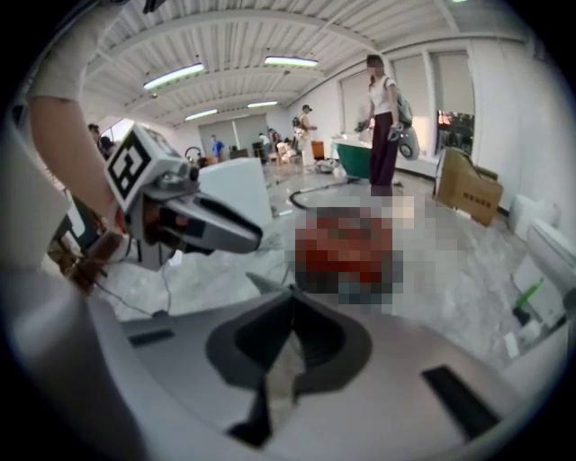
From the viewpoint of this photo, the spot at <257, 263> is 83.5 cm away.
In the comparison between the spot at <295, 202> and the spot at <234, 271>, the closer to the camera is the spot at <234, 271>.
As far as I can tell, the spot at <397, 202> is 127.5 cm from the camera.
